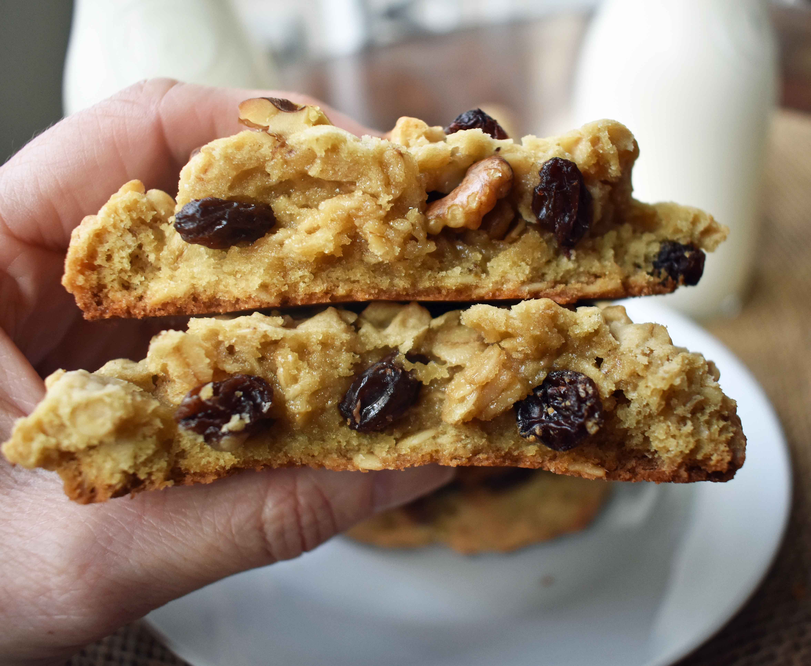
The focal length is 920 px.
> Calculate the distance from the dark raisin seen at (223, 222) to the oatmeal raisin cookie seen at (383, 221).
2.1cm
> Calculate the distance from the walnut piece seen at (279, 115) to pixel (456, 238).
2.9cm
> Calculate the distance from pixel (82, 430) to pixel (540, 374).
6.0cm
